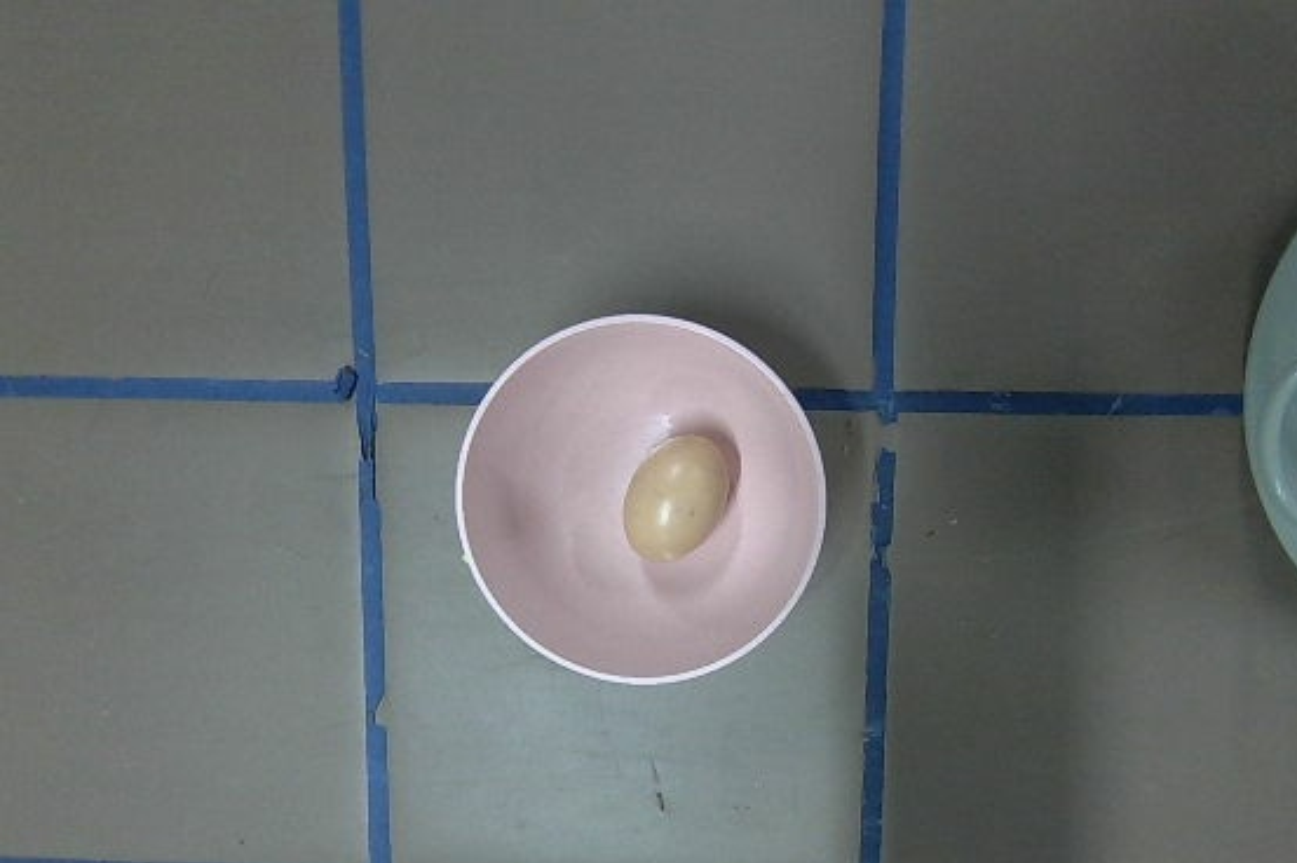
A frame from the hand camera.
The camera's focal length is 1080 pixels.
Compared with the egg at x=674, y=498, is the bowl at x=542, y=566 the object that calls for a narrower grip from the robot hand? no
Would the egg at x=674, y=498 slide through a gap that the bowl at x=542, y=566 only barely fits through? yes
